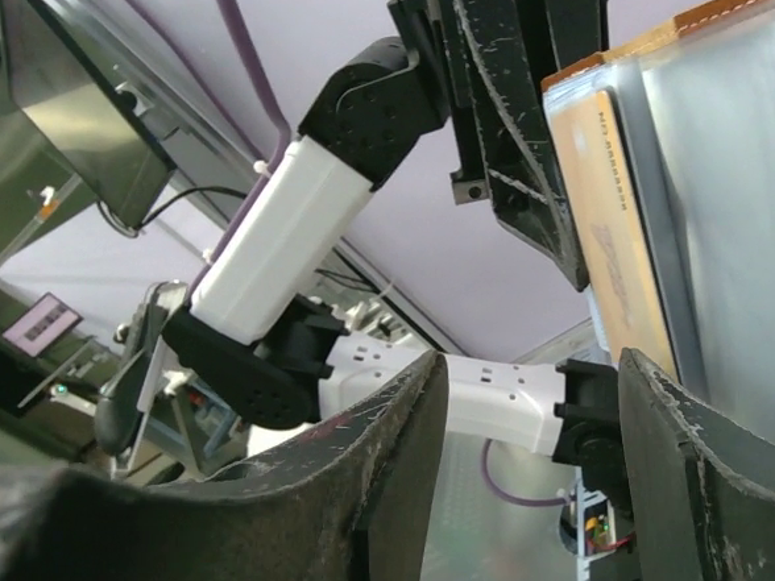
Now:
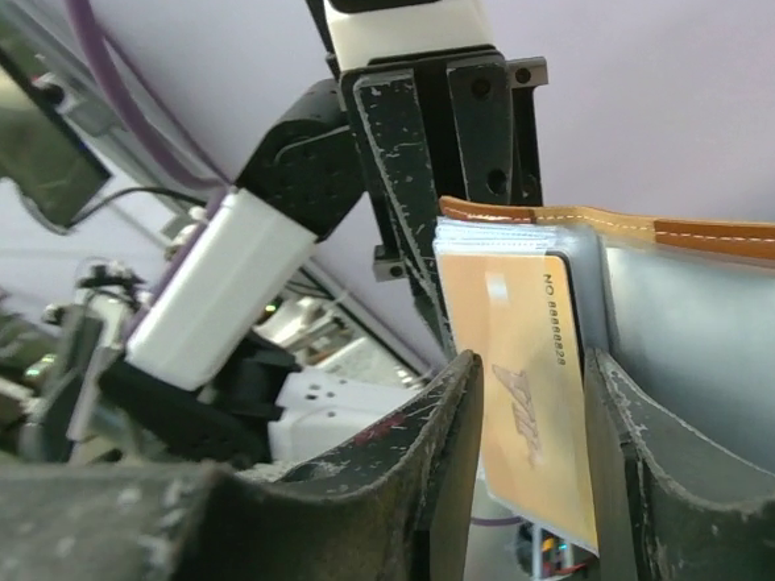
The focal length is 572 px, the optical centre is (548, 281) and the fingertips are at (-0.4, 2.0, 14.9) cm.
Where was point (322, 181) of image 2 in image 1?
[380, 125]
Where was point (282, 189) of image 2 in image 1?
[343, 134]
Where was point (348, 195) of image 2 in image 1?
[405, 139]
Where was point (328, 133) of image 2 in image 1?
[388, 76]
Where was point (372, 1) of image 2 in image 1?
out of view
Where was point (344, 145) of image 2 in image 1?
[403, 86]
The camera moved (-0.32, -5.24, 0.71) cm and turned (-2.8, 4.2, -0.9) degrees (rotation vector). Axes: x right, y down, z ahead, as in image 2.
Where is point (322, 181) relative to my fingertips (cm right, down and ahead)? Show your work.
In image 1: (380, 125)
Lens distortion: small
Corrected for the turn = (380, 125) rotated by (2.8, -4.2, 0.9) degrees = (333, 87)
Shift in y = 87 − 181 = -94 px
Pixels from centre = 87 − 281 = -194 px
Depth = (focal length × move down − pixels from centre × move ahead) ÷ shift = (572 × (-5.24) − (-194) × 0.71) ÷ (-94) = (-2997.28 − (-137.74)) ÷ (-94) = -2859.54 ÷ (-94) = 30.4 cm
Right of the camera = (x − centre x) × depth ÷ focal length = (322 − 548) × 30.4 ÷ 572 = -12.0 cm
Down from the camera = (y − centre y) × depth ÷ focal length = (181 − 281) × 30.4 ÷ 572 = -5.3 cm
From the fingertips = (right, down, depth) − fingertips = (-12.0, -5.3, 30.4) − (-0.4, 2.0, 14.9) = (-11.6, -7.3, 15.5) cm
Is that point where the fingertips would close? no
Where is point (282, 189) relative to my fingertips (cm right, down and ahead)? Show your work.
In image 1: (343, 134)
Lens distortion: small
Corrected for the turn = (343, 134) rotated by (2.8, -4.2, 0.9) degrees = (294, 95)
Shift in y = 95 − 189 = -94 px
Pixels from centre = 95 − 281 = -186 px
Depth = (focal length × move down − pixels from centre × move ahead) ÷ shift = (572 × (-5.24) − (-186) × 0.71) ÷ (-94) = (-2997.28 − (-132.06)) ÷ (-94) = -2865.22 ÷ (-94) = 30.5 cm
Right of the camera = (x − centre x) × depth ÷ focal length = (282 − 548) × 30.5 ÷ 572 = -14.2 cm
Down from the camera = (y − centre y) × depth ÷ focal length = (189 − 281) × 30.5 ÷ 572 = -4.9 cm
From the fingertips = (right, down, depth) − fingertips = (-14.2, -4.9, 30.5) − (-0.4, 2.0, 14.9) = (-13.8, -6.9, 15.6) cm
Is that point where the fingertips would close? no
